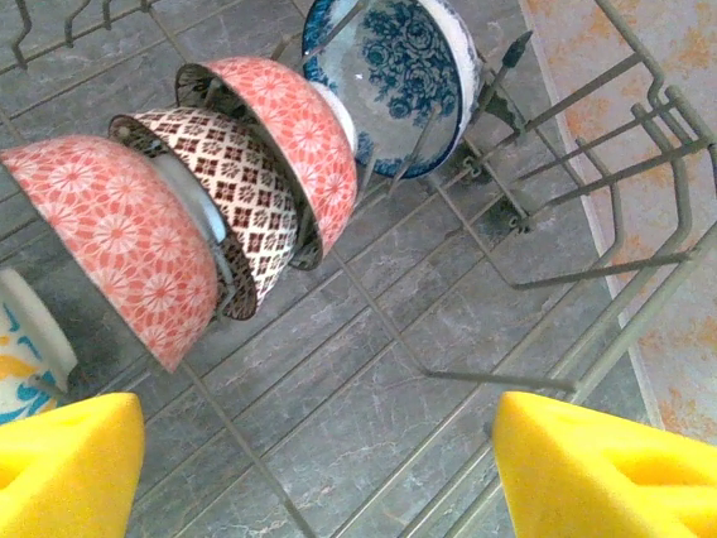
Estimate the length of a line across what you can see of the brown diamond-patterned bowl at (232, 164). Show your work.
True size ≈ 8.8 cm
Edge pixels: (168, 110), (277, 278)
Size in the image = sqrt((277 - 168)^2 + (278 - 110)^2) = 200 px
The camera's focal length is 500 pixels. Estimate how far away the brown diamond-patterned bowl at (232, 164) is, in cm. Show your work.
Depth = focal length * true size / size in the image = 500 * 8.8 / 200 = 22.0 cm
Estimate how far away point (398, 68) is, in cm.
31.0
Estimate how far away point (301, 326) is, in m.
0.324
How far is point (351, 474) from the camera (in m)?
0.309
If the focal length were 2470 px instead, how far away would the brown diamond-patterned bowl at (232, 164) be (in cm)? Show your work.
Depth = focal length * true size / size in the image = 2470 * 8.8 / 200 = 108.7 cm
